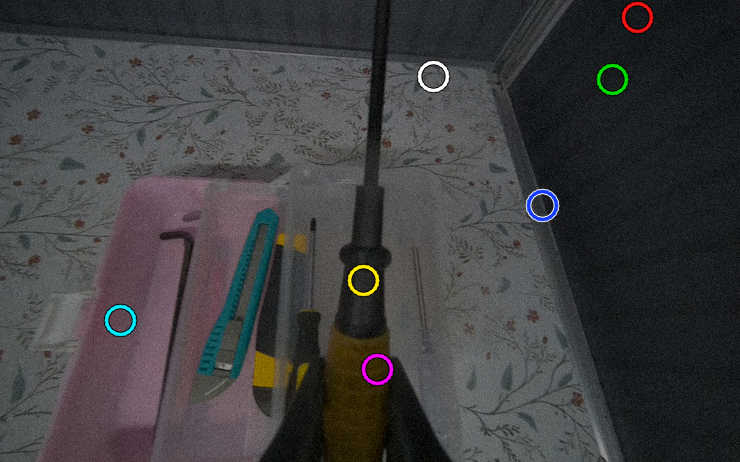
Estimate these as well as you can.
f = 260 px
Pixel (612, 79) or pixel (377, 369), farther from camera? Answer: pixel (612, 79)
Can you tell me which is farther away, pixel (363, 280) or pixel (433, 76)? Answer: pixel (433, 76)
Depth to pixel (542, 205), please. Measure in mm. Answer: 459 millimeters
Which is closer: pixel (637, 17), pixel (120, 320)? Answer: pixel (120, 320)
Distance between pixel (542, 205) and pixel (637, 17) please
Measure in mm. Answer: 250 millimeters
